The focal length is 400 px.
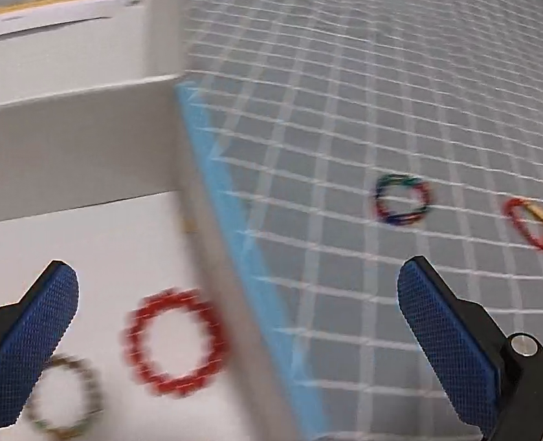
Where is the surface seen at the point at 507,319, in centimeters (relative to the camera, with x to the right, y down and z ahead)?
(21.2, 9.6, 30.6)

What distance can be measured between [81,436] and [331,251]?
0.238 m

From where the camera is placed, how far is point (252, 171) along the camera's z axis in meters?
0.367

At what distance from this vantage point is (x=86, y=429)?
0.719ft

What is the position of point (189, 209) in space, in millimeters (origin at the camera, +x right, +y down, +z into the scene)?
(-67, -9, 319)

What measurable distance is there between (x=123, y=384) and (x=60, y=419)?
5.4 cm

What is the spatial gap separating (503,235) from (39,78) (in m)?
0.543

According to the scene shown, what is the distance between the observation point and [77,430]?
0.217 metres

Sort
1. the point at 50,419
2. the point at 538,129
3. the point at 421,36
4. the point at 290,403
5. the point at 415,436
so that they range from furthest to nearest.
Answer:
the point at 421,36
the point at 538,129
the point at 415,436
the point at 50,419
the point at 290,403

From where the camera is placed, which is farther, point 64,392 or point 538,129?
point 538,129

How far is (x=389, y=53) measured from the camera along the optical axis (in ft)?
1.849

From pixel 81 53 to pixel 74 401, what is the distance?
1.228 feet

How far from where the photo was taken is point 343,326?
0.292m

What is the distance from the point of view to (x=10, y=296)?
0.839 feet

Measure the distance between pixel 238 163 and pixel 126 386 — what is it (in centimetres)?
22.2

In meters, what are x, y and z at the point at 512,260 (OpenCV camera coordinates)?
(0.240, 0.048, 0.344)

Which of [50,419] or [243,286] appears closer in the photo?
[243,286]

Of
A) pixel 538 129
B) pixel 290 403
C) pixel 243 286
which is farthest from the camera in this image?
pixel 538 129

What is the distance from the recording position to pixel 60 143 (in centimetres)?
24.8

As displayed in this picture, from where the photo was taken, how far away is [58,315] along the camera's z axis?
95 millimetres

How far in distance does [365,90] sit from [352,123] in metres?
0.081

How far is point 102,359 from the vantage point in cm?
24.8

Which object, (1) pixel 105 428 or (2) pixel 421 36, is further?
(2) pixel 421 36
